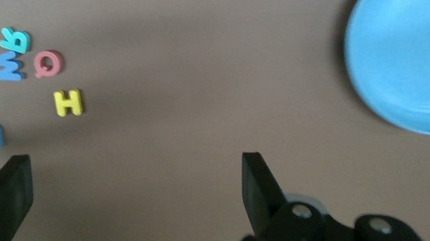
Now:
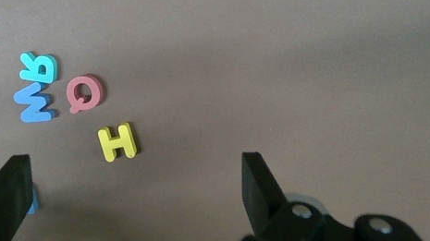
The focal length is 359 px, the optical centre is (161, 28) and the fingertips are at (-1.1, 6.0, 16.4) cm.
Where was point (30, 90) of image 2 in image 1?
[7, 56]
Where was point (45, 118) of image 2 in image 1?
[16, 78]
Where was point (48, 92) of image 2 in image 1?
[20, 59]
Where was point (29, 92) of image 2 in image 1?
[5, 58]
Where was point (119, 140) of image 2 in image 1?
[70, 101]
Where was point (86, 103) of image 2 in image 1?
[48, 71]
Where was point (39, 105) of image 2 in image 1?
[12, 68]
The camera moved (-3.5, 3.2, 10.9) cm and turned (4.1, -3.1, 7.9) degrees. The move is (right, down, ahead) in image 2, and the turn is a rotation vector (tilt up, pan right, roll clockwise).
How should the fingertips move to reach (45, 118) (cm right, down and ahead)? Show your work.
Match in image 1: (16, 78)
Lens distortion: small
With the camera's turn undone = (16, 78) rotated by (-4.1, 3.1, -7.9) degrees = (46, 121)
Parallax in y = 121 - 118 = 3 px, too small to triangulate
Depth ~ 33.8 cm
Right of the camera = (x - centre x) * depth / focal length = (45 - 161) * 33.8 / 359 = -10.9 cm
Down from the camera = (y - centre y) * depth / focal length = (118 - 28) * 33.8 / 359 = 8.5 cm
Offset = (right, down, depth) - fingertips = (-10.9, 8.5, 33.8) - (-1.1, 6.0, 16.4) = (-9.8, 2.5, 17.4) cm
If I closed now, would that point be between the fingertips? no
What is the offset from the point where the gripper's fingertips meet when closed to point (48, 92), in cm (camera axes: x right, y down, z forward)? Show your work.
Match in image 1: (20, 59)
Lens distortion: small
With the camera's turn undone = (20, 59) rotated by (-4.1, 3.1, -7.9) degrees = (48, 102)
Parallax in y = 102 - 92 = 10 px
Pixels from centre = 102 - 28 = 74 px
Depth = (focal length * move down - pixels from centre * move ahead) / parallax = (359 * 3.2 - 74 * 10.9) / 10 = (1148.8 - 806.6) / 10 = 342.2 / 10 = 34.2 cm
Right of the camera = (x - centre x) * depth / focal length = (48 - 161) * 34.2 / 359 = -10.8 cm
Down from the camera = (y - centre y) * depth / focal length = (92 - 28) * 34.2 / 359 = 6.1 cm
Offset = (right, down, depth) - fingertips = (-10.8, 6.1, 34.2) - (-1.1, 6.0, 16.4) = (-9.7, 0.1, 17.8) cm
If I closed now, would that point be between the fingertips? no
